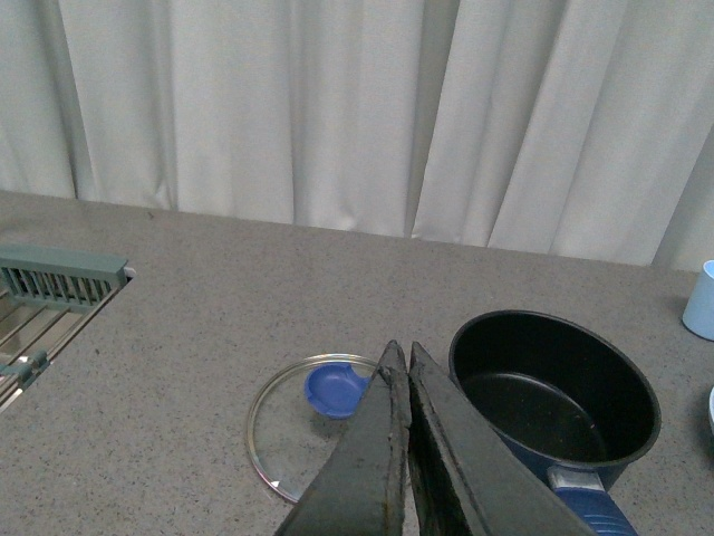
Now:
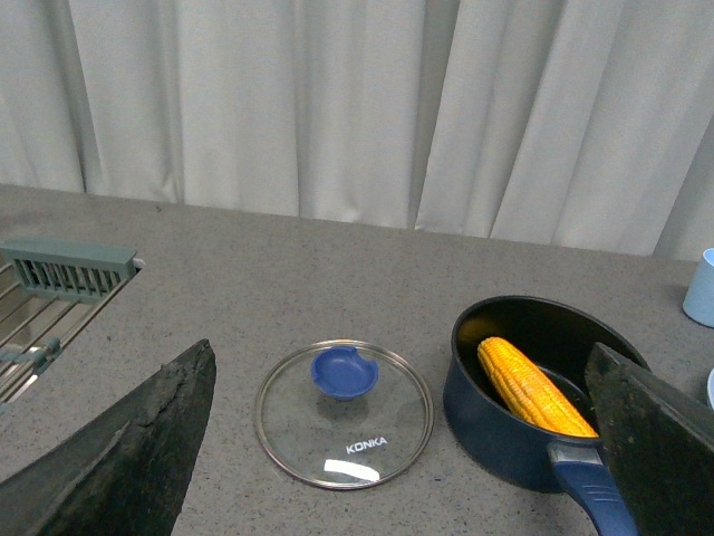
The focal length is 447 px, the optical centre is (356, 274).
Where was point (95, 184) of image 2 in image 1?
[86, 190]
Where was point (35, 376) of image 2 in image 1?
[20, 391]
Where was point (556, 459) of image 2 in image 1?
[556, 484]
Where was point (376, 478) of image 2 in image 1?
hidden
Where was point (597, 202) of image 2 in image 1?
[596, 211]
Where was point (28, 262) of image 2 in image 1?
[16, 271]
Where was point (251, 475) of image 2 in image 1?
[241, 497]
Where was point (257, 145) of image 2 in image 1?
[251, 151]
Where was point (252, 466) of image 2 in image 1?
[243, 487]
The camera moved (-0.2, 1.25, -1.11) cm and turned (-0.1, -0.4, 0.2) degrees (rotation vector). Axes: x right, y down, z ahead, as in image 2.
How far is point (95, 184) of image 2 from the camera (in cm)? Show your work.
In image 1: (86, 190)
Lens distortion: small
Corrected for the turn = (86, 190) rotated by (0.1, 0.4, -0.2) degrees = (90, 190)
Disparity in y = 190 - 184 = 6 px, too small to triangulate
Estimated depth: about 79.5 cm
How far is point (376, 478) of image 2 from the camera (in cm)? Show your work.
In image 1: hidden, so can't triangulate
Estimated depth: about 37.0 cm
